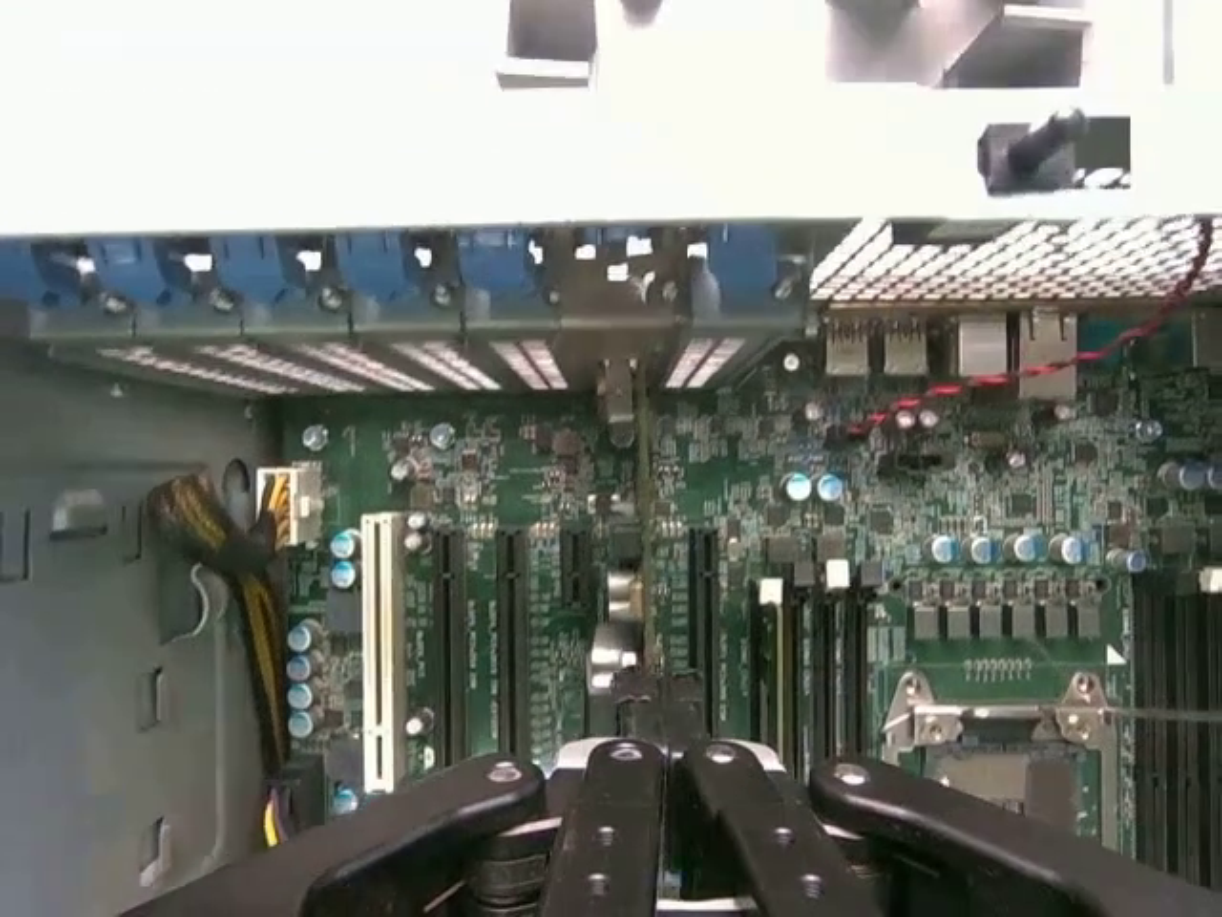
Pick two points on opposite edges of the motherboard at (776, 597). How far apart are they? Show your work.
Actual span ~ 28.0 cm
Opposite edges: (289, 589), (1164, 605)
Apparent span = sqrt((1164 - 289)**2 + (605 - 589)**2) = 875 px
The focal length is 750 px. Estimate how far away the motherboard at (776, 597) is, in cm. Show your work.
Depth = focal length * actual span / apparent span = 750 * 28.0 / 875 = 24.0 cm
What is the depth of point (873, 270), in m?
0.177
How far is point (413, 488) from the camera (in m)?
0.244
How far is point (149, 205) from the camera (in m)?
0.095
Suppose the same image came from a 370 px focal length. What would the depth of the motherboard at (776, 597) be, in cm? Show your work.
Depth = focal length * actual span / apparent span = 370 * 28.0 / 875 = 11.8 cm
